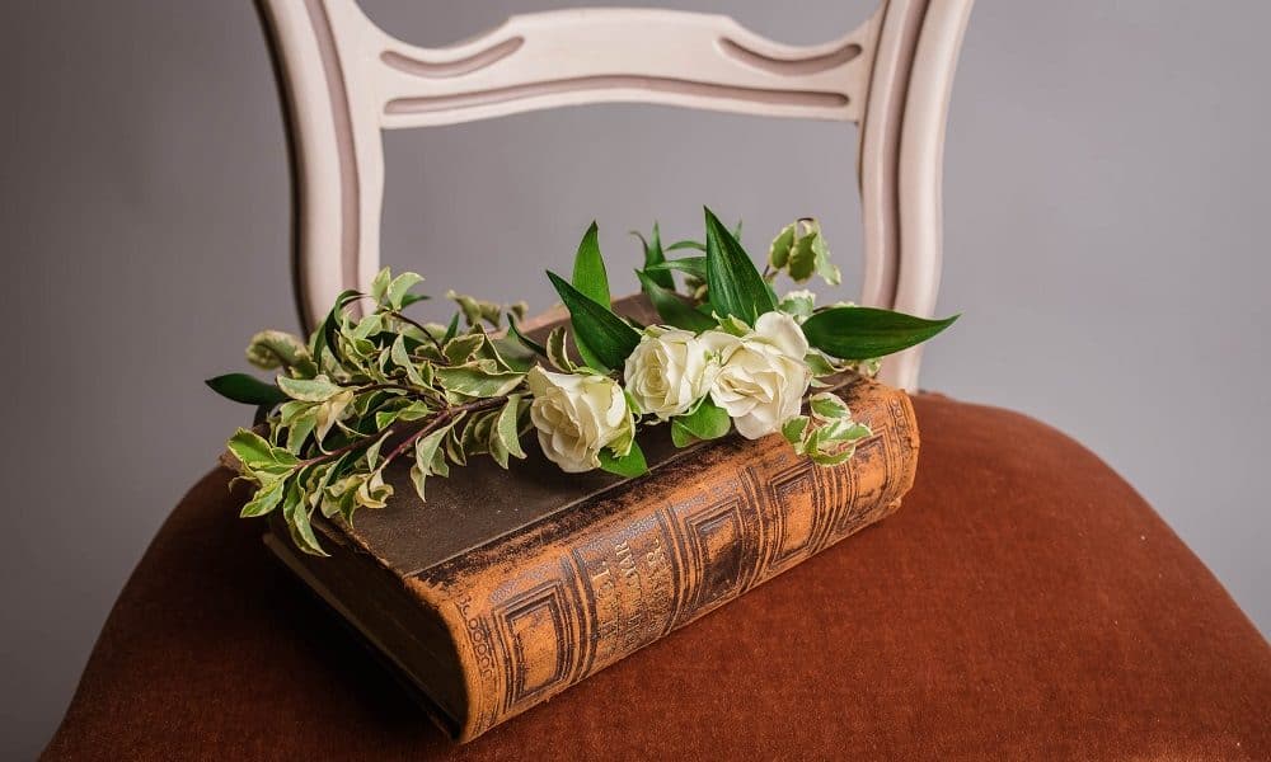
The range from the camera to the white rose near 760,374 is 74.1 cm.
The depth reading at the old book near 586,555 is 72.1 cm.
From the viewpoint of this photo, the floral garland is 73.2 cm away.
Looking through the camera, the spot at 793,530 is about 79.6 cm away.
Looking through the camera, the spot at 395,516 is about 73.2 cm away.
